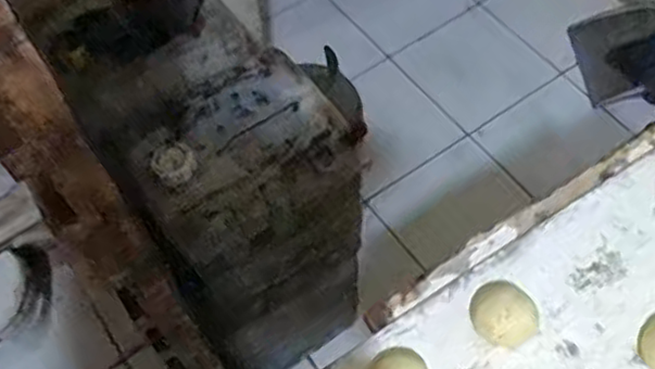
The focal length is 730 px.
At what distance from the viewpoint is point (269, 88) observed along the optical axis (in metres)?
1.056

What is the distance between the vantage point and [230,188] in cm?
96.9

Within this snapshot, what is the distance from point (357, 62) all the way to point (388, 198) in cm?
42.8

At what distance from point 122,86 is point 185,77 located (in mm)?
94

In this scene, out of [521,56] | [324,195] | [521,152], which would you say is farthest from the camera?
[521,56]

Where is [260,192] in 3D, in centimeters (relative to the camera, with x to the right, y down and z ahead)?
(-8.9, 1.1, 96.3)

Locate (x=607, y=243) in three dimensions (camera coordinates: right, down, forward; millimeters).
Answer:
(260, 55, 685)

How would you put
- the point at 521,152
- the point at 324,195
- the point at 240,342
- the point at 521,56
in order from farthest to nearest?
the point at 521,56, the point at 521,152, the point at 240,342, the point at 324,195

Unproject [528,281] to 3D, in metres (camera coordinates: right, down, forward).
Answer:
(0.182, 0.088, 0.667)

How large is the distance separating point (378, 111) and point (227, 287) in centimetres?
92.5

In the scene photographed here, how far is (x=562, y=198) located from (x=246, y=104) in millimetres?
497

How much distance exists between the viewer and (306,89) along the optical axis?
1.046m

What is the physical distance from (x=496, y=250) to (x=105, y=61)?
651mm

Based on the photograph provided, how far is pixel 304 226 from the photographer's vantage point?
105.3cm

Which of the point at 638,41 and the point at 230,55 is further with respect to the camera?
the point at 638,41

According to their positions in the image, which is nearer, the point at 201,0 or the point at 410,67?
the point at 201,0

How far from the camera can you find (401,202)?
169.0 centimetres

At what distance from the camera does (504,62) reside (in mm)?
1929

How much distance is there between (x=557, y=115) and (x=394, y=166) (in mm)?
428

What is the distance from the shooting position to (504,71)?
191.6 cm

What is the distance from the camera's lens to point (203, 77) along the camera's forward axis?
1.091 m

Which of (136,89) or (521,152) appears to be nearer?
(136,89)

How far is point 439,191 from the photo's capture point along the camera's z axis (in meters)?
1.709
